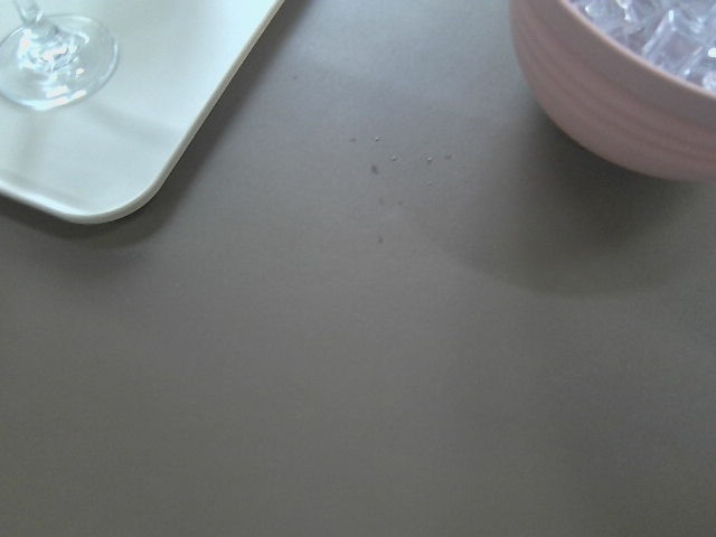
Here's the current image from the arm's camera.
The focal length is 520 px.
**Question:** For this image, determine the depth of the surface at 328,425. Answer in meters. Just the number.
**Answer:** 0.230

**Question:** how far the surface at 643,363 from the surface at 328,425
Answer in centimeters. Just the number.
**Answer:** 15.3

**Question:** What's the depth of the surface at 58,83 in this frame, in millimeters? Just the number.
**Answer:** 289

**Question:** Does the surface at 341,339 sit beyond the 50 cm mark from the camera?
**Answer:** no

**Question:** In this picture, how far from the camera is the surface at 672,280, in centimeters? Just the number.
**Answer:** 26.3

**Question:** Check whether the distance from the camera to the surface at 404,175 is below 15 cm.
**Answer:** no

